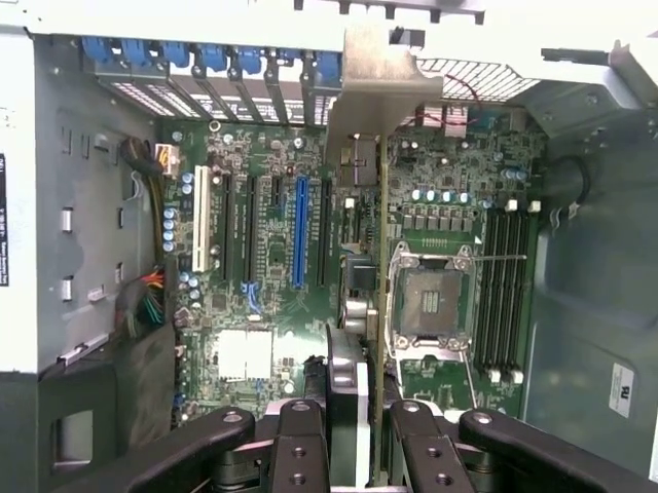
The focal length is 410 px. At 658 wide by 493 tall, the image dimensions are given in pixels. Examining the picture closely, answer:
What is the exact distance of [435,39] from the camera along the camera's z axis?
0.189 meters

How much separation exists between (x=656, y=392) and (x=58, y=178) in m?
0.340

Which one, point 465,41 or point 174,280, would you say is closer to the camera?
point 465,41

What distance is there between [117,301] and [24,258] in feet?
0.292

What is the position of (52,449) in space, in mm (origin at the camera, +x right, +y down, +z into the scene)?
(-145, 105, 212)

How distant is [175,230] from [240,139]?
9.3 centimetres

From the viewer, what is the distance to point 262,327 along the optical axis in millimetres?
347

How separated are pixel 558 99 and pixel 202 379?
0.344 m

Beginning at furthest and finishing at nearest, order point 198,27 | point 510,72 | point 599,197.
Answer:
point 599,197, point 510,72, point 198,27

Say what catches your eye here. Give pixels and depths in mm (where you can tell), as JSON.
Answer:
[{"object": "CPU socket", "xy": [427, 303], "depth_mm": 352}, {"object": "bracket", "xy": [375, 81]}, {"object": "gpu", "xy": [381, 236]}]

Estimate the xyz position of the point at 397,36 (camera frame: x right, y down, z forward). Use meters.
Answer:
(0.032, -0.099, 0.185)

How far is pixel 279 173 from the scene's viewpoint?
0.339 m

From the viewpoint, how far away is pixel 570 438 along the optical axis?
11.52 inches

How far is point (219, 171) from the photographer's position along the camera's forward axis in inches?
12.96

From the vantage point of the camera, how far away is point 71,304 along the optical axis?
0.227 metres

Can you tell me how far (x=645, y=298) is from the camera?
0.228 meters

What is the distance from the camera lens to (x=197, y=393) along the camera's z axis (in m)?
0.353

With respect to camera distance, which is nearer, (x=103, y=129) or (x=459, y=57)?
(x=459, y=57)
